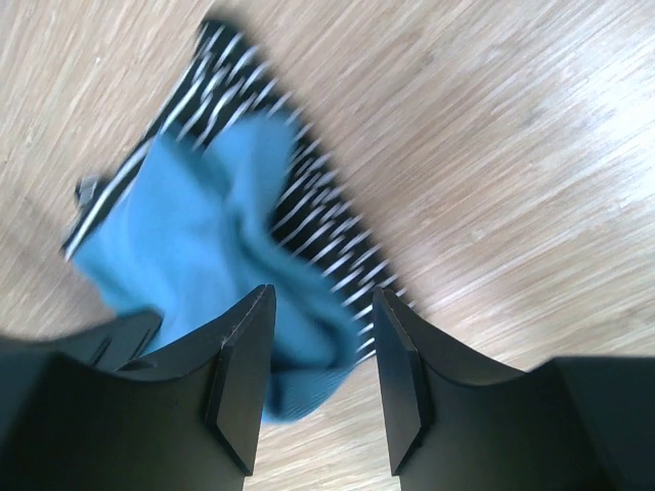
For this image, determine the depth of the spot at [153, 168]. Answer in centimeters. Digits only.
23
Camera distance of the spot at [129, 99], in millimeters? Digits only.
260
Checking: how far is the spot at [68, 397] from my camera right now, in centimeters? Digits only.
4
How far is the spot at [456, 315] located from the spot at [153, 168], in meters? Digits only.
0.19
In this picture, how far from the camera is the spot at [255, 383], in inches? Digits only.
4
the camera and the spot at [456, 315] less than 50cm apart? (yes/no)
Yes
